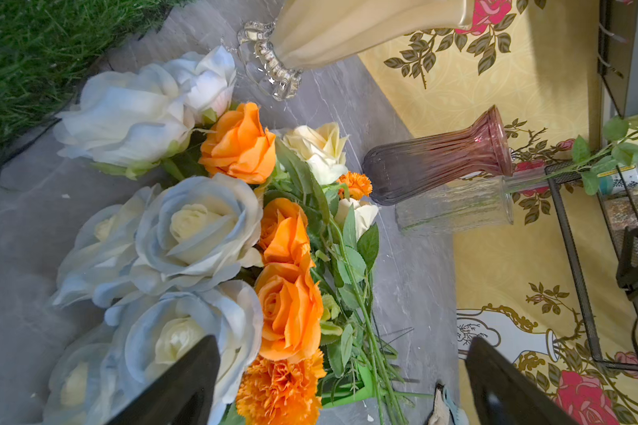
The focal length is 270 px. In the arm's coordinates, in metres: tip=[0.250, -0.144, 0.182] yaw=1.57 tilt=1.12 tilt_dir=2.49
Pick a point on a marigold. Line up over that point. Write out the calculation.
Marigold: pixel (277, 400)
Spot straight below the gripper: (155, 323)
Offset right in the image ≈ 0.070 m
Offset up in the image ≈ -0.052 m
Image right, in the arm's axes = (cos(yaw), sin(yaw)) = (cos(1.57), sin(1.57)) = (0.001, 1.000)
Image up, in the arm's axes = (-sin(yaw), cos(yaw)) = (-1.000, 0.001)
Move = offset right × image right + offset up × image up = 0.070 × (0.001, 1.000) + (-0.052) × (-1.000, 0.001) = (0.052, 0.070) m
Target = tip + move = (0.250, -0.144) + (0.052, 0.070) = (0.302, -0.074) m
Distance to move = √(0.052² + 0.070²) = 0.087 m
Lined up before the move (within 0.02 m)? 0.087 ≥ 0.02, so no
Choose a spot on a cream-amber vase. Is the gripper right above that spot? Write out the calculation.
Cream-amber vase: pixel (349, 8)
Spot straight below the gripper: (155, 323)
Offset right in the image ≈ 0.057 m
Offset up in the image ≈ 0.242 m
Image right, in the arm's axes = (cos(yaw), sin(yaw)) = (cos(1.57), sin(1.57)) = (0.001, 1.000)
Image up, in the arm's axes = (-sin(yaw), cos(yaw)) = (-1.000, 0.001)
Move = offset right × image right + offset up × image up = 0.057 × (0.001, 1.000) + 0.242 × (-1.000, 0.001) = (-0.242, 0.057) m
Target = tip + move = (0.250, -0.144) + (-0.242, 0.057) = (0.008, -0.087) m
Distance to move = √((-0.242)² + 0.057²) = 0.249 m
Lined up (within 0.02 m)? 0.249 ≥ 0.02, so no
